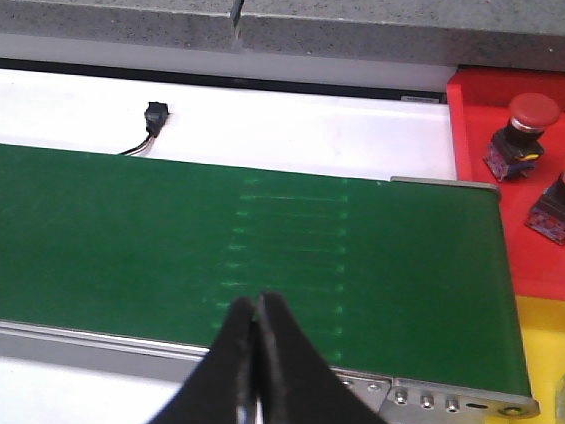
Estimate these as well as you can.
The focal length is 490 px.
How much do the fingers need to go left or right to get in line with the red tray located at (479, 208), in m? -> right 0.156 m
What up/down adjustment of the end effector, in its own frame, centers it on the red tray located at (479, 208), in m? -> down 0.057 m
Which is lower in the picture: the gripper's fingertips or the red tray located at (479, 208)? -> the gripper's fingertips
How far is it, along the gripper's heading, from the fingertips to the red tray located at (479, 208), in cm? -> 23.0 cm
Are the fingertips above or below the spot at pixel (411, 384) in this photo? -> above
